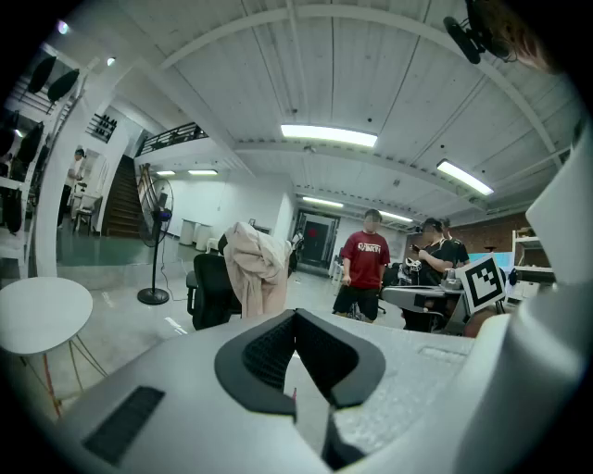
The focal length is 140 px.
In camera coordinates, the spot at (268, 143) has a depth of 245.8 cm.
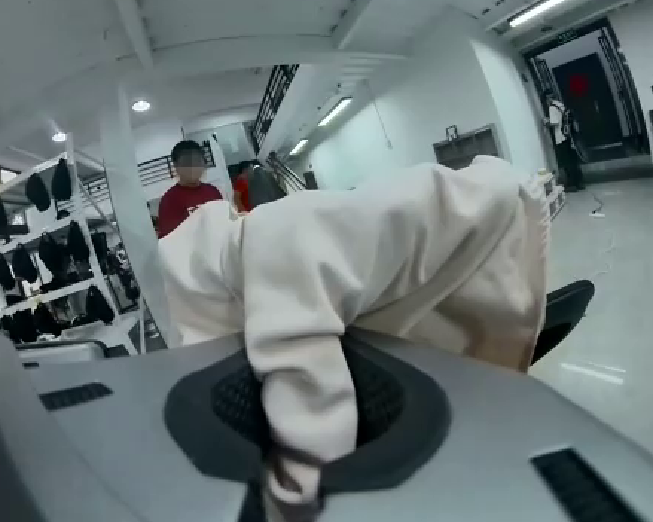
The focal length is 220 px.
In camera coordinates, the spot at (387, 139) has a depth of 336.3 cm.
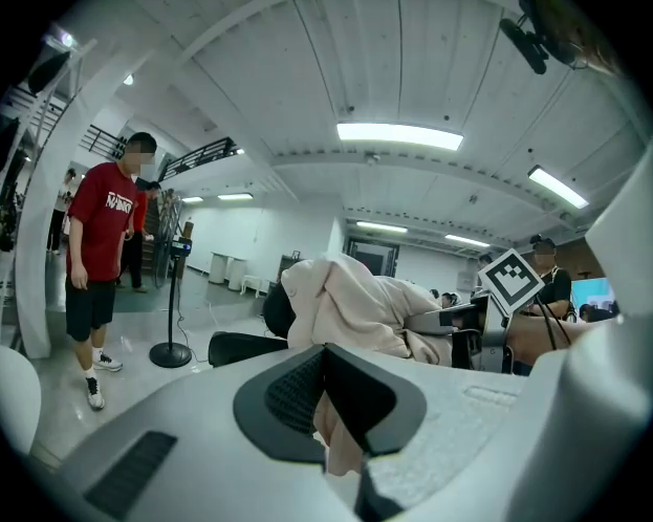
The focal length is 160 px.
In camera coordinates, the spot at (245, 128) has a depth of 170.8 cm.
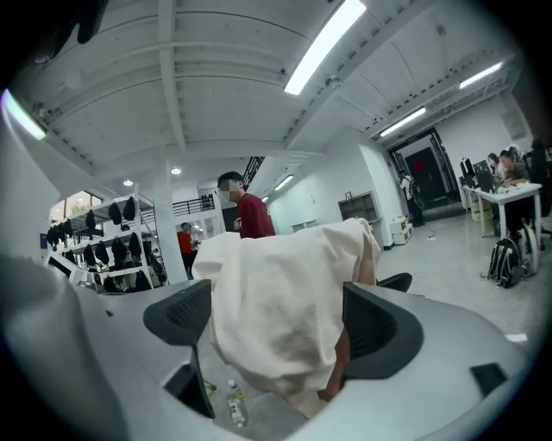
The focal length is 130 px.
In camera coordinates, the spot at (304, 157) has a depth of 360.3 cm.
